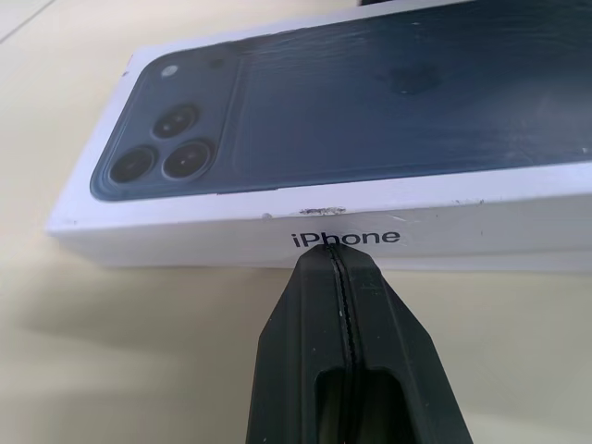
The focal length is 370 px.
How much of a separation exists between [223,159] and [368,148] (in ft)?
0.132

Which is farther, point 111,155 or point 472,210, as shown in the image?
point 111,155

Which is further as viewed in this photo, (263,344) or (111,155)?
(111,155)

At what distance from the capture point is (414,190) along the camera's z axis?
0.271 ft

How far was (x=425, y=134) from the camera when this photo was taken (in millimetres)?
93

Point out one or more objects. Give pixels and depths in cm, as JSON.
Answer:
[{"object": "white box", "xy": [277, 242], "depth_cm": 9.9}]

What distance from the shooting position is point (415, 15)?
12.2 cm

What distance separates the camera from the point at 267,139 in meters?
0.105

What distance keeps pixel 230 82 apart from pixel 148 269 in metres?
0.069

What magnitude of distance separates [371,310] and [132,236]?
0.071m

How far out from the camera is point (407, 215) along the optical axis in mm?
84

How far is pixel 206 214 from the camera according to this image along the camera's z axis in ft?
0.309

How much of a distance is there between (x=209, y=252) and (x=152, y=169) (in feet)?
0.099

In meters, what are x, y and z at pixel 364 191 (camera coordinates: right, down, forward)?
(0.016, -0.008, 0.086)

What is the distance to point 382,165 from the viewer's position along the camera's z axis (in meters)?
0.089

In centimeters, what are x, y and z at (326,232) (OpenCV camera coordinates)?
(0.8, 0.2, 9.3)

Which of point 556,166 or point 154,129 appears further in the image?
point 154,129

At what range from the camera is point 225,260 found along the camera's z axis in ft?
0.363
